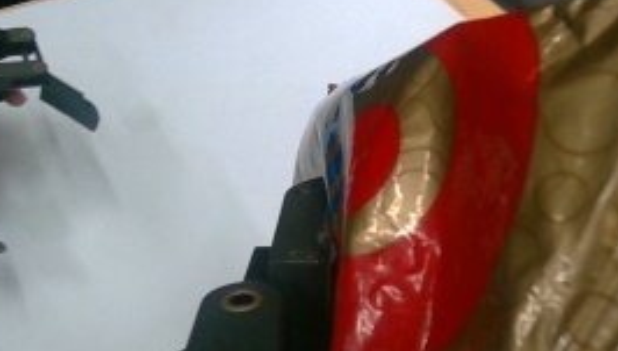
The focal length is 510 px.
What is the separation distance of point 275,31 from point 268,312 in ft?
1.386

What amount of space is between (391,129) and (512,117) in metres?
0.017

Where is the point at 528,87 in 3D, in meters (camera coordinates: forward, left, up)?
(0.063, -0.028, 0.011)

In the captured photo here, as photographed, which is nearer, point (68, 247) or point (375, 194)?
point (375, 194)

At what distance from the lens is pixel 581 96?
58 mm

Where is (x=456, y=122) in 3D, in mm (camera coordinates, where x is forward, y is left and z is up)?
(69, -21, 7)

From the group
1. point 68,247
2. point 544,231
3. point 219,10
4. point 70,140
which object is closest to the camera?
point 544,231

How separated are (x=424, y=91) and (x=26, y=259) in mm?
347

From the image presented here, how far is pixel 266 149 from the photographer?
0.393 metres

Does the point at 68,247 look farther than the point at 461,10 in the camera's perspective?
No

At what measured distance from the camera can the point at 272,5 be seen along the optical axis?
1.616 ft

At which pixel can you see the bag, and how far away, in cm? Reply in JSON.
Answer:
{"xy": [595, 226], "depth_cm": 5.5}

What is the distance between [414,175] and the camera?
7.0 cm

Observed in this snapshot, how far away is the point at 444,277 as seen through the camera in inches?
2.60

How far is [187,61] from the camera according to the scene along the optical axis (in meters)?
0.450

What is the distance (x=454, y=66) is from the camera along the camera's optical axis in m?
0.071

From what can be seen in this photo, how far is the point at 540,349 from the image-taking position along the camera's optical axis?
0.056 m

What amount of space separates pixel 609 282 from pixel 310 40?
432 millimetres
